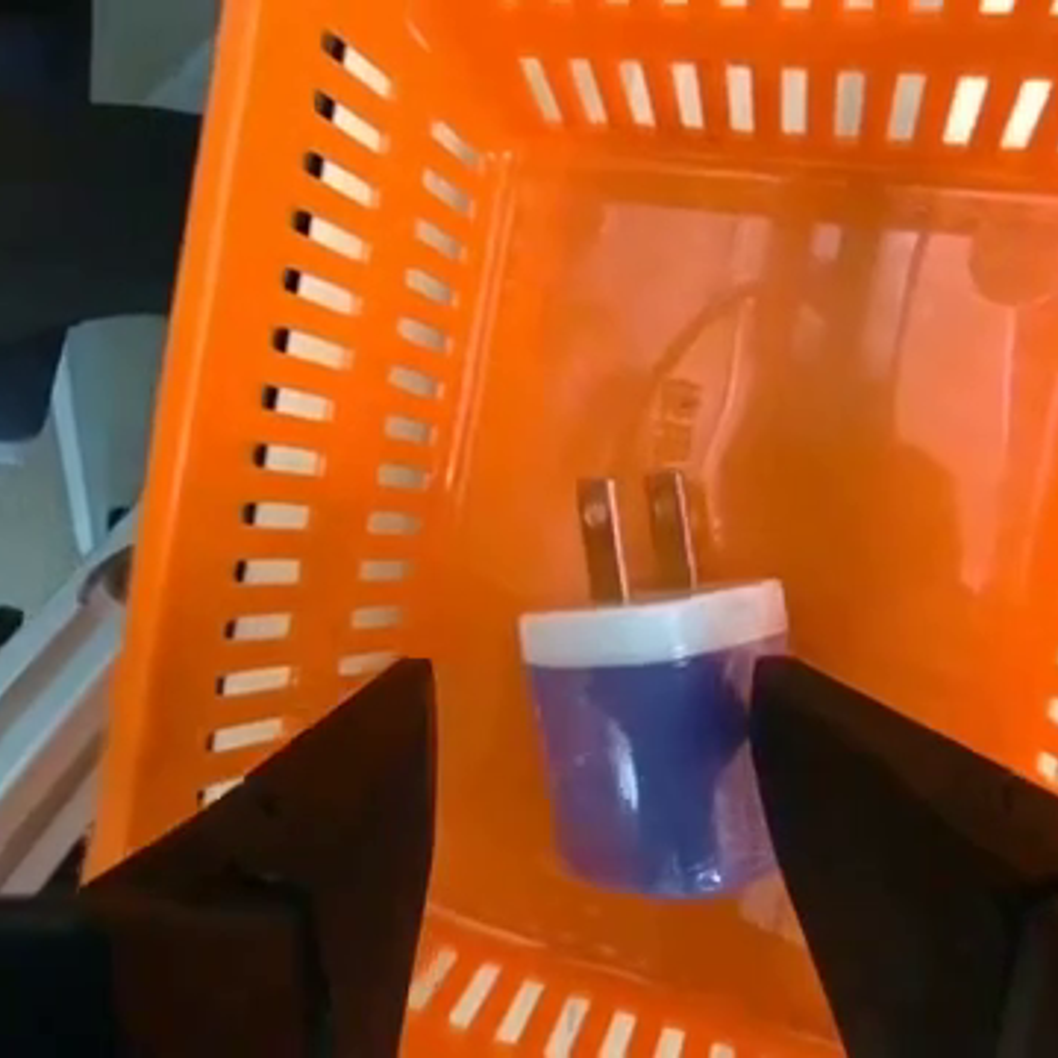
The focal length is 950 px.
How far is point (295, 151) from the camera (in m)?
0.112
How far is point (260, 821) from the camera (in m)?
0.067
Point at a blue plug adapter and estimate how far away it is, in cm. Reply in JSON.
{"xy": [648, 733], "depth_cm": 12.3}
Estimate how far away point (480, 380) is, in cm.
15.4
